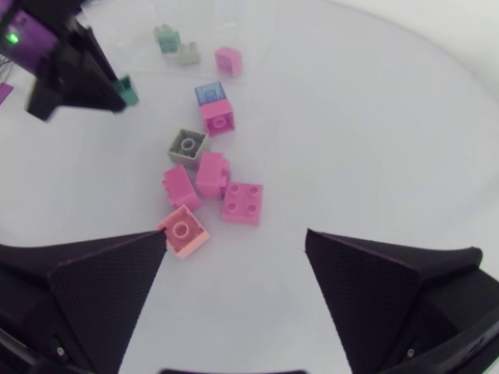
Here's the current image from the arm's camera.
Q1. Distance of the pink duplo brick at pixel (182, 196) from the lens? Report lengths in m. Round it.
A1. Approximately 0.19m.

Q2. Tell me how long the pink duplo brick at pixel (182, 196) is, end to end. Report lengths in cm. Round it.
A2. Approximately 4cm.

